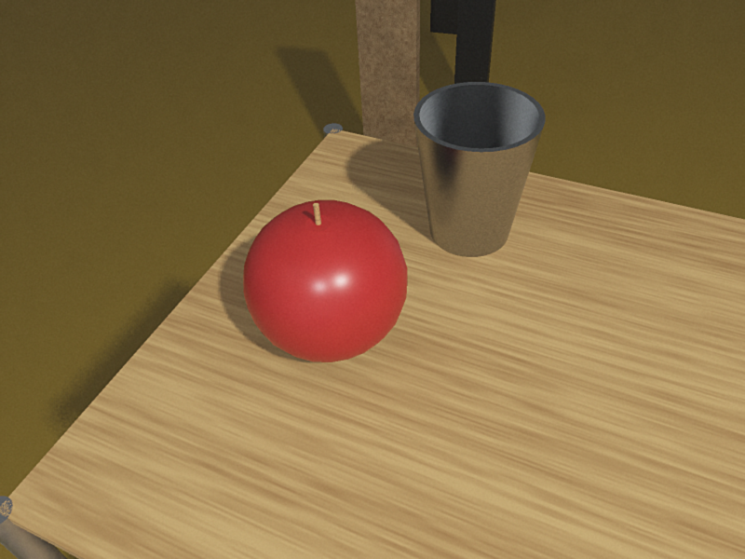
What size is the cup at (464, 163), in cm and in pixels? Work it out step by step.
True span ≈ 9.1 cm
Edges: (438, 245), (490, 83)
Span in pixels = sqrt((490 - 438)^2 + (245 - 83)^2) = 170 px
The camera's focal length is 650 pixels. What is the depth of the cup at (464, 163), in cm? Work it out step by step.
Depth = focal length * true span / span in pixels = 650 * 9.1 / 170 = 34.8 cm
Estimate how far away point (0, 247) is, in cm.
222.4
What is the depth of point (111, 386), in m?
0.314
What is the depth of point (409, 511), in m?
0.264
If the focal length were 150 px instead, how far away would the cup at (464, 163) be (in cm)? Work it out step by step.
Depth = focal length * true span / span in pixels = 150 * 9.1 / 170 = 8.0 cm
